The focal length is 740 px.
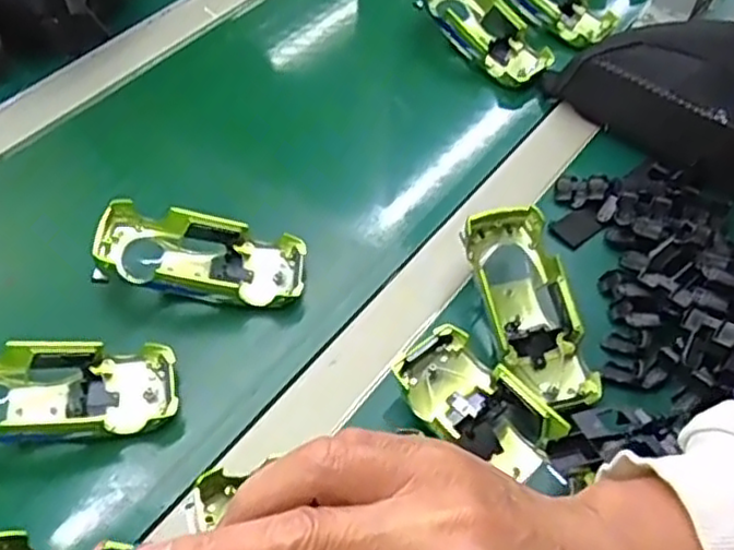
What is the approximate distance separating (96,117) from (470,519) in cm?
50.8

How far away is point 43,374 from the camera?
0.446m

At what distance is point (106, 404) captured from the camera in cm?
44.2

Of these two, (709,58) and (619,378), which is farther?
(709,58)

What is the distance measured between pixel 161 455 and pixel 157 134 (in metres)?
0.288

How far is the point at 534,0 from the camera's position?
2.281 ft

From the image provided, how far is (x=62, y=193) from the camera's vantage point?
56.6 cm

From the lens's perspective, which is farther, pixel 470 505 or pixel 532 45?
pixel 532 45

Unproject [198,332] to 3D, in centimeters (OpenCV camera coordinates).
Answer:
(-11.2, 3.8, 49.4)

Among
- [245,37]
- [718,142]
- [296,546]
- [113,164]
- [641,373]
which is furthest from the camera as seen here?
[245,37]

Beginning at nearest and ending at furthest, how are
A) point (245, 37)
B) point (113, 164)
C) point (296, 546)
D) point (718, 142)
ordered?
1. point (296, 546)
2. point (718, 142)
3. point (113, 164)
4. point (245, 37)

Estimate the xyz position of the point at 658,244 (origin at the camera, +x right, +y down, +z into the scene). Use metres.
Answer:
(0.193, -0.020, 0.494)

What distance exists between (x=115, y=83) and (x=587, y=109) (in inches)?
15.57

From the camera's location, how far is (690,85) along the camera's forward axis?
1.833ft

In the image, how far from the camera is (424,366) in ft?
1.444

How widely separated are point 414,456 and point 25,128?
488mm

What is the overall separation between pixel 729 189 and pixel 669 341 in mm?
160

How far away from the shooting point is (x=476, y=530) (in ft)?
0.710

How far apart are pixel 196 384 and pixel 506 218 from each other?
226mm

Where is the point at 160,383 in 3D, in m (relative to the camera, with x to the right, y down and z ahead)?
(-0.126, 0.066, 0.454)

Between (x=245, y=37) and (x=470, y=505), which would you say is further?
(x=245, y=37)

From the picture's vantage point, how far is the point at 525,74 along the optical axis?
0.639m

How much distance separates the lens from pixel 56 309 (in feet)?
1.615
